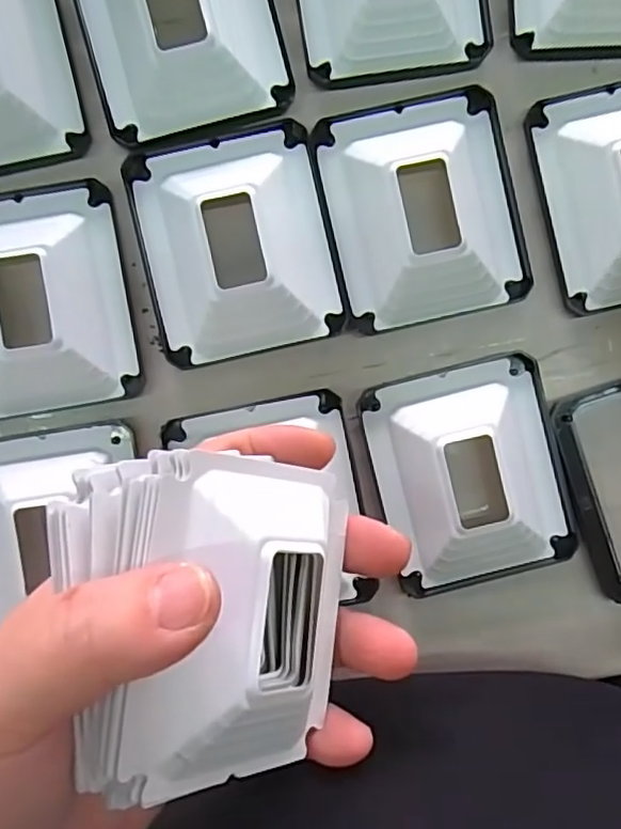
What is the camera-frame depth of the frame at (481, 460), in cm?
23.3
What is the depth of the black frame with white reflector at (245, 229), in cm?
22.7
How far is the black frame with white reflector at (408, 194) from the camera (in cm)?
22.9
